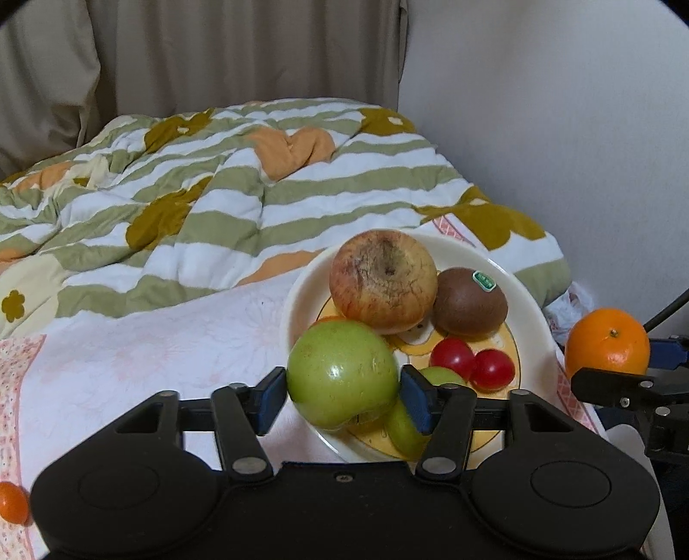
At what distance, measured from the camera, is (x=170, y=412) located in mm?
83

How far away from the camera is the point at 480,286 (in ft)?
0.721

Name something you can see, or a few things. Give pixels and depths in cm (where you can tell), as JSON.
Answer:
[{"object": "large orange", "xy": [607, 343], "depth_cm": 12.9}, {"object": "brown kiwi", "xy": [470, 302], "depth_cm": 21.8}, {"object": "cream plate", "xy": [528, 297], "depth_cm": 23.6}, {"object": "striped flowered quilt", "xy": [241, 181], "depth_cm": 58.6}, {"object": "green apple", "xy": [342, 373], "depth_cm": 12.8}, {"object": "small orange fruit", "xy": [13, 502]}]

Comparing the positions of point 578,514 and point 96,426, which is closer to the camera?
point 578,514

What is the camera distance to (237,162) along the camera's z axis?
610mm

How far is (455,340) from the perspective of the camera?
211 mm

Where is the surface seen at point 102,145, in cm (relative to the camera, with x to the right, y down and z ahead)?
(-76.8, -49.1, 71.5)

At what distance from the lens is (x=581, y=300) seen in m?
0.616

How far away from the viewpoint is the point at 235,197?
55.9 centimetres

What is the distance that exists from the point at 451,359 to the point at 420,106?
1.112 metres

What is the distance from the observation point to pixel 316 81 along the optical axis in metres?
1.093

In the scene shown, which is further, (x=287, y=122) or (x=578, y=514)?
(x=287, y=122)

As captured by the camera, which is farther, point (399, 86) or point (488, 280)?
point (399, 86)

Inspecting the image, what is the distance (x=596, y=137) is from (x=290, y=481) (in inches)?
31.19

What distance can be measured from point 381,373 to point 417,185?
63.8cm

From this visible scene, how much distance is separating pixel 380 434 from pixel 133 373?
0.606 ft

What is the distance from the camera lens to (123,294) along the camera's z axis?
18.09 inches

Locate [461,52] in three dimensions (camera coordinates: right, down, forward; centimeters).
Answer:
(35.4, -75.1, 71.2)
